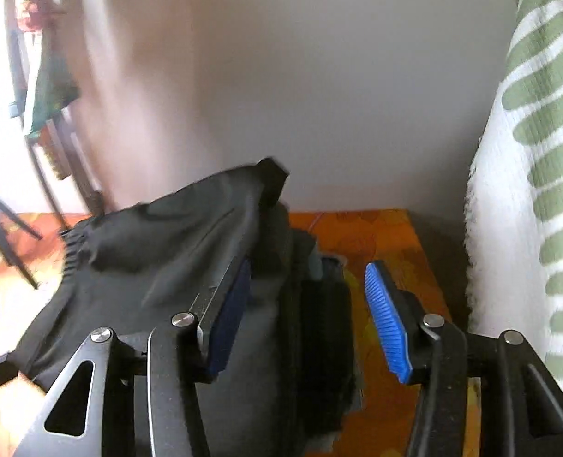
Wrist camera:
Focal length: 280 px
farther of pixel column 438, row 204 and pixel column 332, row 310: pixel column 438, row 204
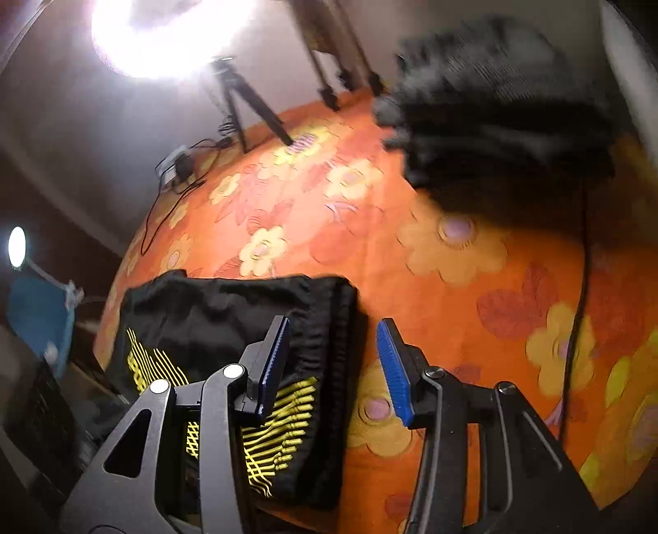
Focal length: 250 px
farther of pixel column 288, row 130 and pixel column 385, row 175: pixel column 288, row 130
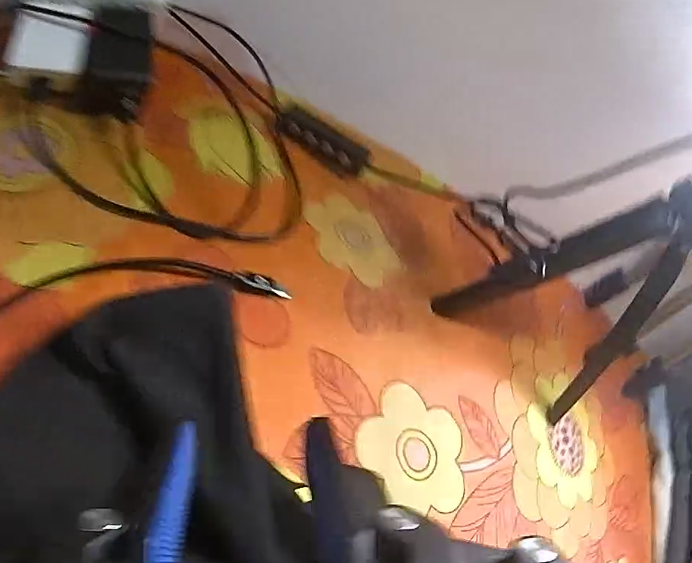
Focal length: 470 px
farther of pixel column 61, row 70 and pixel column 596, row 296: pixel column 596, row 296
